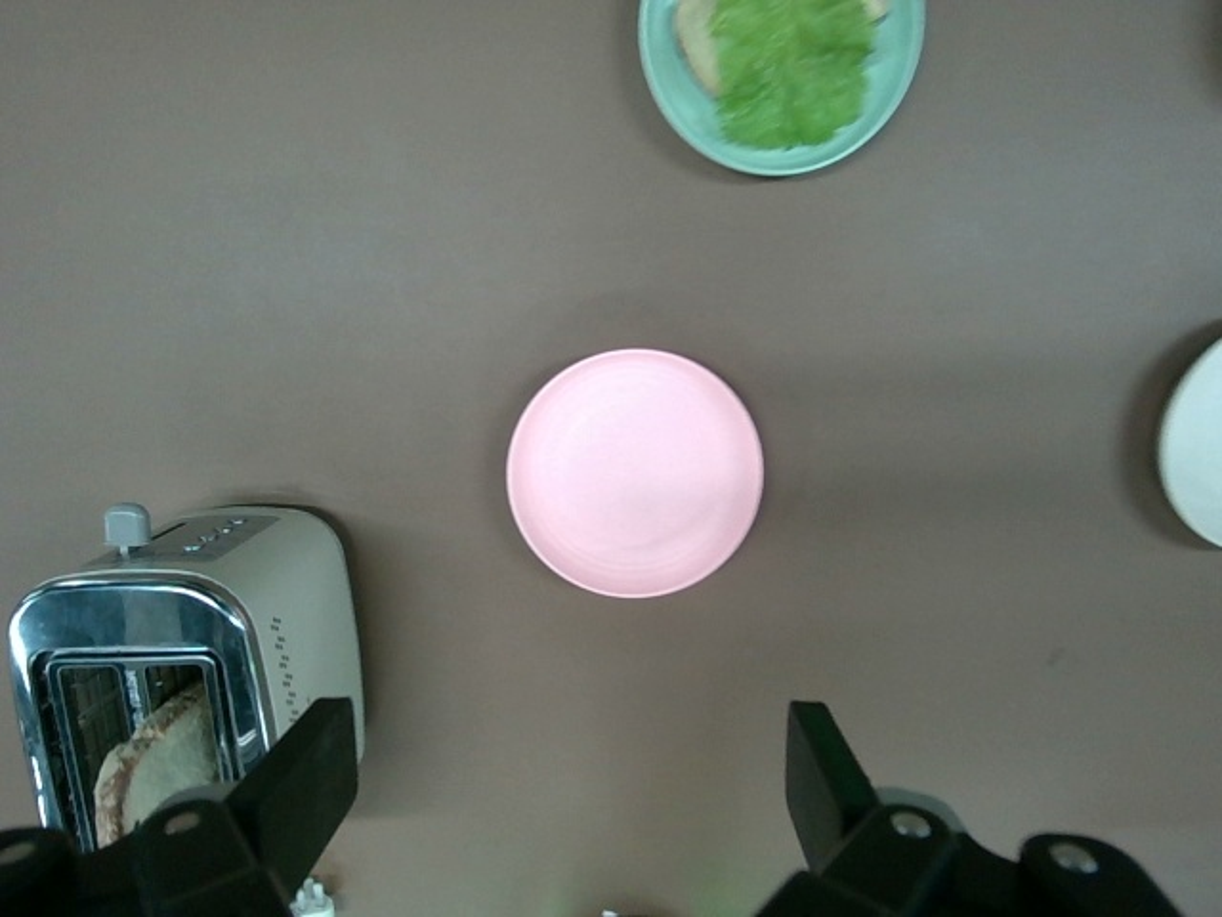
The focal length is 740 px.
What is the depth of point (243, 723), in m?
0.450
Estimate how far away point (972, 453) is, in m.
0.605
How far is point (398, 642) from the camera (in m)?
0.631
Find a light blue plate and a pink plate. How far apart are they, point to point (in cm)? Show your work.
Light blue plate: at (684, 104), depth ≈ 53.5 cm
Pink plate: at (634, 476), depth ≈ 60.1 cm
Offset in the image plane ≈ 27.3 cm
Depth offset = 60.1 - 53.5 = 6.6 cm
Straight-line distance = sqrt(offset in the image plane^2 + depth offset^2) = sqrt(27.3^2 + 6.6^2) = 28.1 cm
